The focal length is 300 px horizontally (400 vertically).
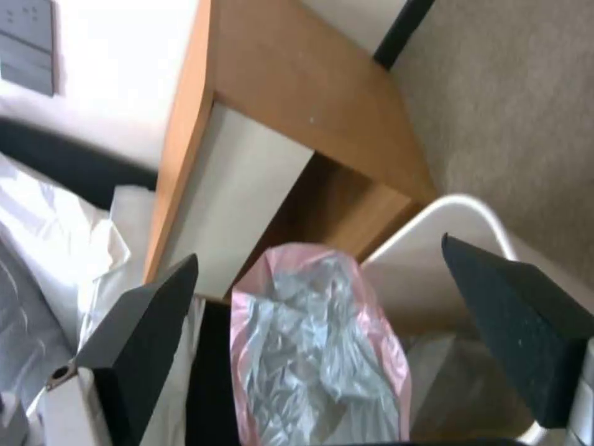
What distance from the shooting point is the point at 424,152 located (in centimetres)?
61.4

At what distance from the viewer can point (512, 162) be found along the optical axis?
473mm

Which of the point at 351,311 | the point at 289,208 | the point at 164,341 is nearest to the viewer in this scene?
the point at 164,341

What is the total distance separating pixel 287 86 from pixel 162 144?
1.610 feet

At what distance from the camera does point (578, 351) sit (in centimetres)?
6.9

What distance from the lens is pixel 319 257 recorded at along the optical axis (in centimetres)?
34.5

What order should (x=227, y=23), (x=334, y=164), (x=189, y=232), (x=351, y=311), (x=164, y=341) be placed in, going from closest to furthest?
(x=164, y=341), (x=351, y=311), (x=227, y=23), (x=189, y=232), (x=334, y=164)

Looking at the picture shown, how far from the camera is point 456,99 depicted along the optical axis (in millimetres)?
566

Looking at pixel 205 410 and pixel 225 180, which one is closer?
pixel 225 180

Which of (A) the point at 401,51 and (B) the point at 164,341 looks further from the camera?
(A) the point at 401,51

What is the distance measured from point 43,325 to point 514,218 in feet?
3.04

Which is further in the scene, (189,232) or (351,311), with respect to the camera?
(189,232)

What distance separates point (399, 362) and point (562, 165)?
0.36 meters

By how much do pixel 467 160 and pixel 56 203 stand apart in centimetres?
87.2

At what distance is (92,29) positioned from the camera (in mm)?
605

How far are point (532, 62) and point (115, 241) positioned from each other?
2.732 feet

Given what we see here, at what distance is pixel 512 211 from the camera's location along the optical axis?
46.3 centimetres

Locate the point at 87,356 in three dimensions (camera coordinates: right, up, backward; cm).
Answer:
(-5.3, -2.5, -7.6)

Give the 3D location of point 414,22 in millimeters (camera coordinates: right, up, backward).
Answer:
(264, 338, -674)

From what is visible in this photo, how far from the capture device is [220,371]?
2.185 ft

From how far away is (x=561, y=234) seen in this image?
0.41 m

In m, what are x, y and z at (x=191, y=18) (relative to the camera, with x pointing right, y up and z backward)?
(-0.218, 0.315, -0.619)

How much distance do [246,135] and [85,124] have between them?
570mm
